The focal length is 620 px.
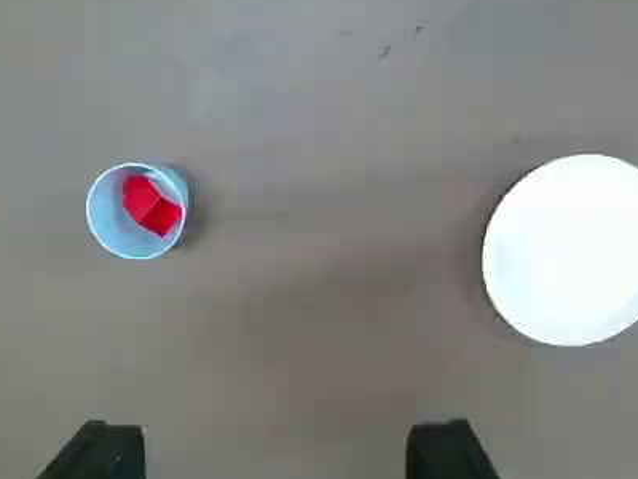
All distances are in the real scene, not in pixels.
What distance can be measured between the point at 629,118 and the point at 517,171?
0.370 ft

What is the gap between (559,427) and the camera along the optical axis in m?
0.633

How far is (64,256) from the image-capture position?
56.9 centimetres

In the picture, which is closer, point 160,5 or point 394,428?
point 160,5

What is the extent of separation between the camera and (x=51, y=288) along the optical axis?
22.66 inches

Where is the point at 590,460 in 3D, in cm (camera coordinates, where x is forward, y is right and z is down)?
(64.3, 28.5, 23.2)

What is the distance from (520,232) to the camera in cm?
58.0

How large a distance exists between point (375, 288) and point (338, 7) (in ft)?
0.842

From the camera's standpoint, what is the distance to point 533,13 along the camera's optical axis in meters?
0.541

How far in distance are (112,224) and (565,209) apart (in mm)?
407

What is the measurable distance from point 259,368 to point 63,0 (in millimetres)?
374

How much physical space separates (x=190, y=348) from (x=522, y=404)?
0.338m

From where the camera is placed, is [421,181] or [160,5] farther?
[421,181]

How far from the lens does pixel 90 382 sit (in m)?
0.598

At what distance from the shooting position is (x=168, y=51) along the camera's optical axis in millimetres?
534

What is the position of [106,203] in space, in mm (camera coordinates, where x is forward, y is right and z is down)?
(504, -174, -29)

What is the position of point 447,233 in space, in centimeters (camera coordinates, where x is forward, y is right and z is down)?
(58.2, 12.1, -0.5)

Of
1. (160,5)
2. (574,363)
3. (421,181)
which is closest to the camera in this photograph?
(160,5)

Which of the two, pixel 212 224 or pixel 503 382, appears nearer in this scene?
pixel 212 224

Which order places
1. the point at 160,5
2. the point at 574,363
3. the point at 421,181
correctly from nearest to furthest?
the point at 160,5
the point at 421,181
the point at 574,363

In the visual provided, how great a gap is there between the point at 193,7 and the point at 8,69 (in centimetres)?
16.9

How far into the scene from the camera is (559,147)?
1.865 feet

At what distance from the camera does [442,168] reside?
1.863 ft
